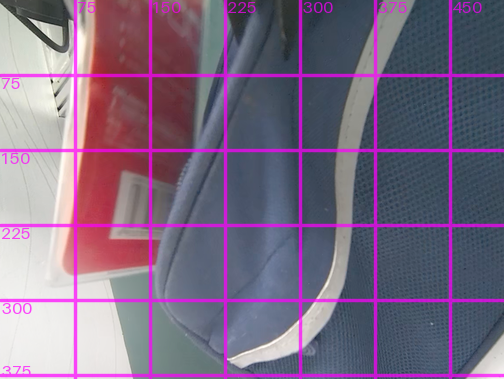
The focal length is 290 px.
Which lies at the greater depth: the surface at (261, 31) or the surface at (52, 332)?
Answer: The surface at (52, 332).
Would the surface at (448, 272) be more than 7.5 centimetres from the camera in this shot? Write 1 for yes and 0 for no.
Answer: 1
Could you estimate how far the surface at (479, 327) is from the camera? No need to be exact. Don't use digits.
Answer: Twelve centimetres.
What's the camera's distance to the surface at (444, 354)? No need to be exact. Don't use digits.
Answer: Twelve centimetres.
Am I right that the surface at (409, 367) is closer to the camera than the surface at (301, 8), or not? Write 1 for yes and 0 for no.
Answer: 0
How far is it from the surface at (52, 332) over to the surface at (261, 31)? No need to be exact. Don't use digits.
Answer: Seventy-one centimetres.
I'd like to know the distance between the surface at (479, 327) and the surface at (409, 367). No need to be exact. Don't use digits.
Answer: Three centimetres.
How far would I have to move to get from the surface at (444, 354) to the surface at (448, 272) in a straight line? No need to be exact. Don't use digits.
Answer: Four centimetres.
